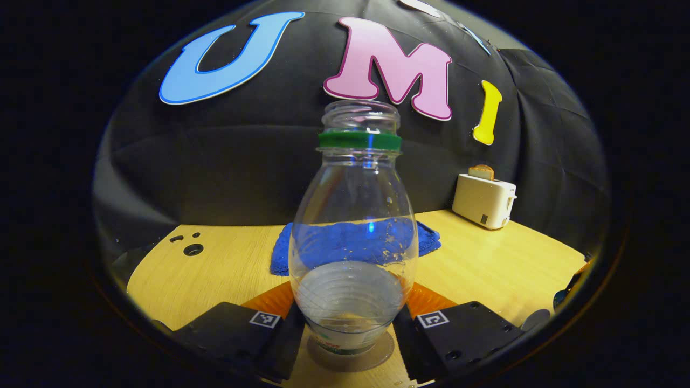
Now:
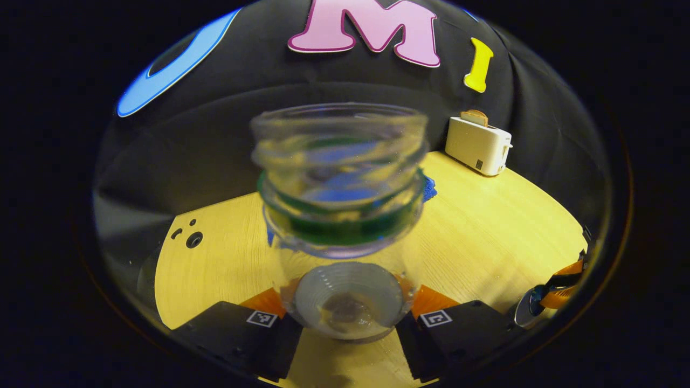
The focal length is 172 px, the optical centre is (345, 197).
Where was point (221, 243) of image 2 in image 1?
[220, 260]
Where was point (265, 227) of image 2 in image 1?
[269, 255]
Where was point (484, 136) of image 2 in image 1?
[490, 189]
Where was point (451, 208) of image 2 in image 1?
[454, 258]
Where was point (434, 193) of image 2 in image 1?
[438, 245]
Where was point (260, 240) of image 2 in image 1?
[261, 265]
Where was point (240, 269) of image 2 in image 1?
[234, 286]
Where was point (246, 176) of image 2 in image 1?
[262, 208]
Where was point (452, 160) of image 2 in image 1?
[458, 217]
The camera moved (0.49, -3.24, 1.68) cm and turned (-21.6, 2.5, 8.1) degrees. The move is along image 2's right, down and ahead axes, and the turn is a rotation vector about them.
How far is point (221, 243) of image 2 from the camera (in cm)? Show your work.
Same point in image 1: (220, 260)
Lens distortion: too large to triangulate
Depth ≈ 26.8 cm
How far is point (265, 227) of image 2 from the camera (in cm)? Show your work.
Same point in image 1: (269, 255)
Lens distortion: too large to triangulate
Depth ≈ 30.4 cm
